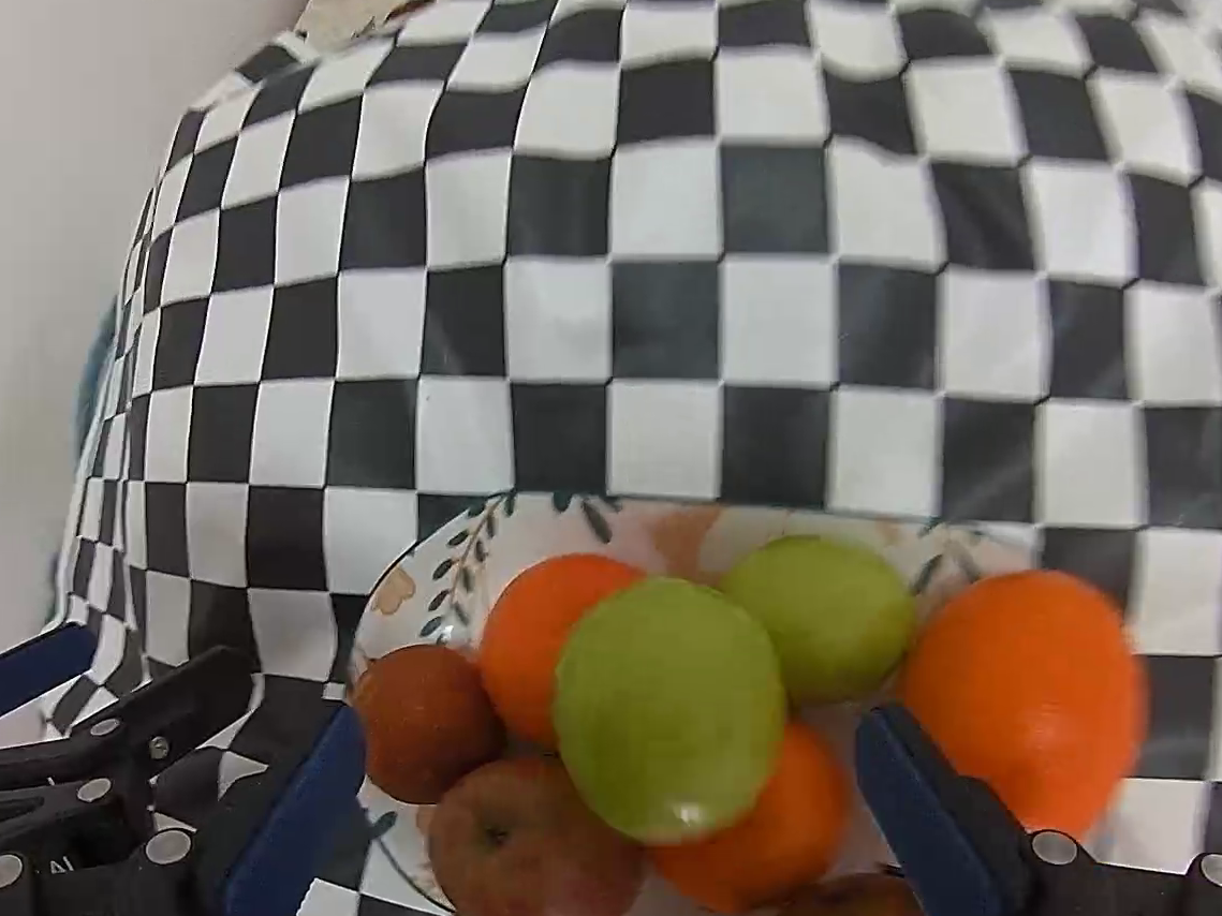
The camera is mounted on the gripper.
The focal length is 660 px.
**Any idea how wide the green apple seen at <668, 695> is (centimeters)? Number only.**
5.7

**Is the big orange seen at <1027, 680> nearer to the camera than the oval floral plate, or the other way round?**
big orange

